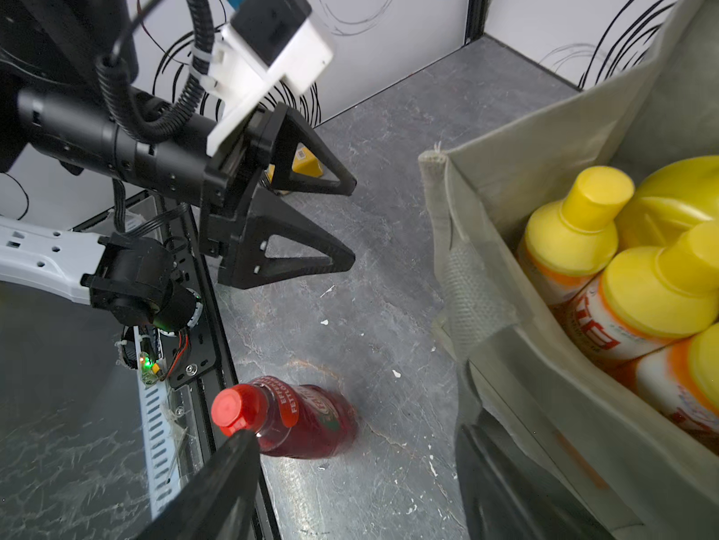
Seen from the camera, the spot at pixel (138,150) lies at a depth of 6.9 inches.
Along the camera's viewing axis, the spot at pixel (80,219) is 23.4 inches out.
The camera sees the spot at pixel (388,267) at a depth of 17.4 inches.
